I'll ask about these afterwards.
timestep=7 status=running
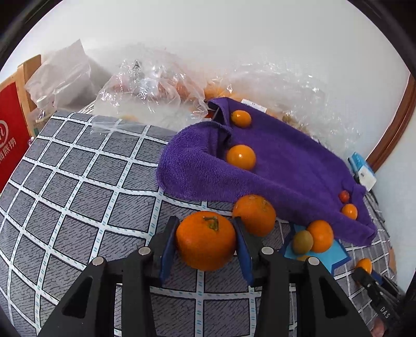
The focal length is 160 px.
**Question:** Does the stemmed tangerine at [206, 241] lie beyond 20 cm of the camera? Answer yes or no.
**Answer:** No

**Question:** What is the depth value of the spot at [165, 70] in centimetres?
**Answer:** 22.8

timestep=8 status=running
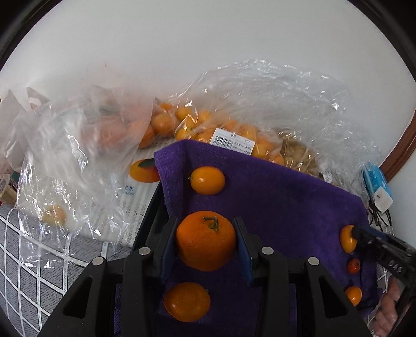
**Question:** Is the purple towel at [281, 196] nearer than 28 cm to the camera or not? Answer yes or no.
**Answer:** Yes

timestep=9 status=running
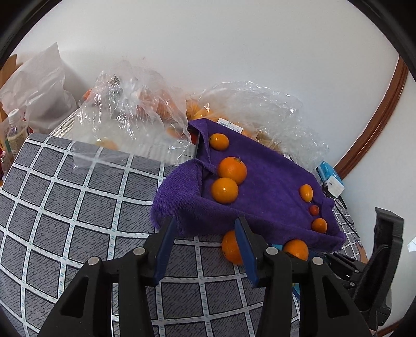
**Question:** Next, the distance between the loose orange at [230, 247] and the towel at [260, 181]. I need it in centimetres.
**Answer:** 16.6

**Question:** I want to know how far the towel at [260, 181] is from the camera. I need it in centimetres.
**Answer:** 27.9

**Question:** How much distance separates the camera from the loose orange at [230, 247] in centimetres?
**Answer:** 14.4

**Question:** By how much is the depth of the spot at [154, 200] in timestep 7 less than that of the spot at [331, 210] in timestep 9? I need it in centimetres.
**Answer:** 14.4

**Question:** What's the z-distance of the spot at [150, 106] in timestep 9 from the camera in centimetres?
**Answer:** 22.2

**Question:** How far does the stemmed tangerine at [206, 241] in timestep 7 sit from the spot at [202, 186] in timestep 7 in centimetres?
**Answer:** 5.9

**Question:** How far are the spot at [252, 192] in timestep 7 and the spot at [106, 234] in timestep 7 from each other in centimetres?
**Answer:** 13.0

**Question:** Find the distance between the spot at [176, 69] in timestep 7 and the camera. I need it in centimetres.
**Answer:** 24.4

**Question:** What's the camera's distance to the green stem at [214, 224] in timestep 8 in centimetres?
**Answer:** 9.8

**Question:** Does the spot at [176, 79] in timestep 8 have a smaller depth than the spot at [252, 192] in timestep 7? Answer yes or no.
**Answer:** No

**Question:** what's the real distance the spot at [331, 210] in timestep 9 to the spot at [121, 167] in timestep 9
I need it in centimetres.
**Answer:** 40.9

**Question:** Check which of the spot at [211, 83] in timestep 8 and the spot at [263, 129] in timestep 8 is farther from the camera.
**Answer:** spot at [263, 129] in timestep 8

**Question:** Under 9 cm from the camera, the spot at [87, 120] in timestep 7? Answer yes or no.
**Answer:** No

